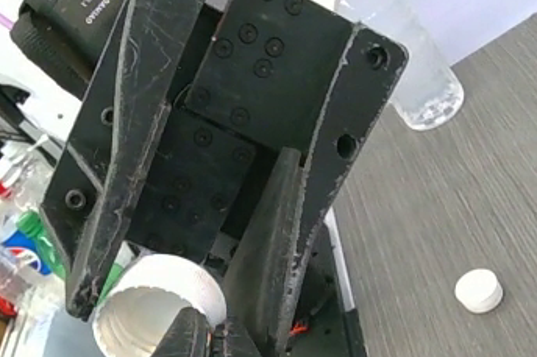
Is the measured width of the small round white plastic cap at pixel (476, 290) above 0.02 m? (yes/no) Yes
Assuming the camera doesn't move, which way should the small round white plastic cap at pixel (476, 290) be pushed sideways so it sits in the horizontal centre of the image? Left
